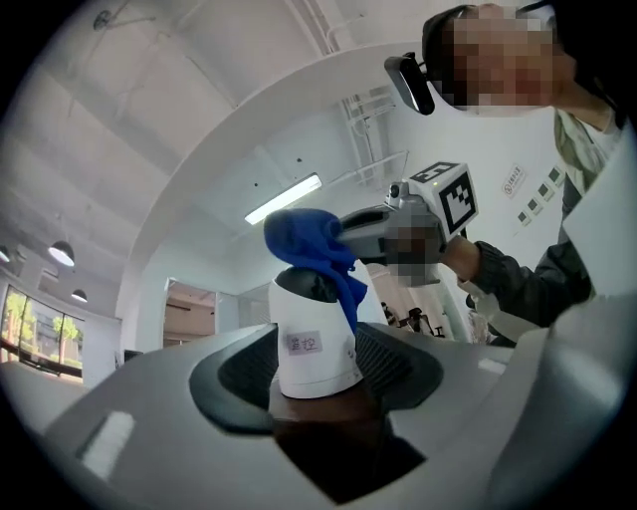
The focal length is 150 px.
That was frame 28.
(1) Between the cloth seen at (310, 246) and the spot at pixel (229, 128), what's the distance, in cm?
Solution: 81.4 centimeters
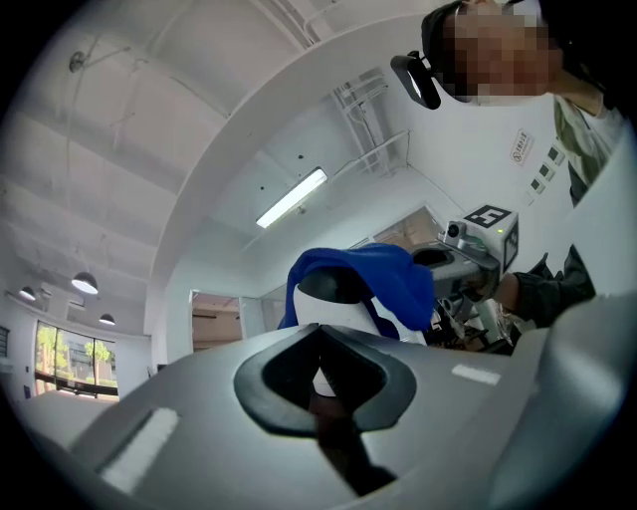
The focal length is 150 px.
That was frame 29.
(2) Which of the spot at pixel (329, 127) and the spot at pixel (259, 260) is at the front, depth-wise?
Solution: The spot at pixel (329, 127)
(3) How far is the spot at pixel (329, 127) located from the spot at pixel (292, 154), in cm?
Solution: 68.6 centimeters
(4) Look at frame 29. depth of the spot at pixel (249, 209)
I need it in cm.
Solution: 265.6 centimeters
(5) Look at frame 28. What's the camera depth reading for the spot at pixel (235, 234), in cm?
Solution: 317.3 centimeters
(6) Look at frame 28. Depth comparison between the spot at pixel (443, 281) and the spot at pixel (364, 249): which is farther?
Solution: The spot at pixel (443, 281)
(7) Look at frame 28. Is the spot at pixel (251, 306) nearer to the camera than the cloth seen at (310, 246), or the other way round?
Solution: The cloth seen at (310, 246)
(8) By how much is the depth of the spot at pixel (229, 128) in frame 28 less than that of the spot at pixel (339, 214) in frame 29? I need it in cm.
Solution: 211.0 centimeters
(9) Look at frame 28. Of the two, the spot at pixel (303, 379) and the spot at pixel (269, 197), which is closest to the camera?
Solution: The spot at pixel (303, 379)
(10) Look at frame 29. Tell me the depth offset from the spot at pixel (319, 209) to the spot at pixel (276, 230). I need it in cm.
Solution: 47.5 centimeters
